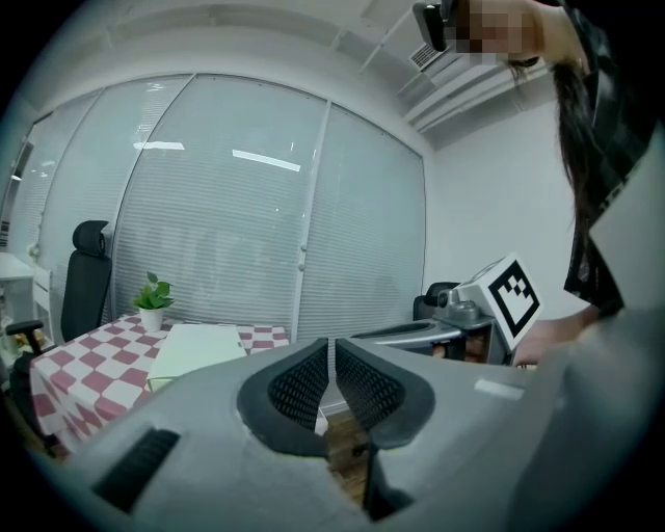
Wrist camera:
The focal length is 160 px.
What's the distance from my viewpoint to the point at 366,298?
about 41.4 inches
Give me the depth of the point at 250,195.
about 29.2 inches
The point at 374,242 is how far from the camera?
about 42.6 inches
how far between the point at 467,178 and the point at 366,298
about 61.8 inches
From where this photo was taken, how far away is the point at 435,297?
about 38.7 inches
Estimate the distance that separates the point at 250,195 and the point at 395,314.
about 50.7 inches
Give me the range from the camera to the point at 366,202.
about 41.6 inches
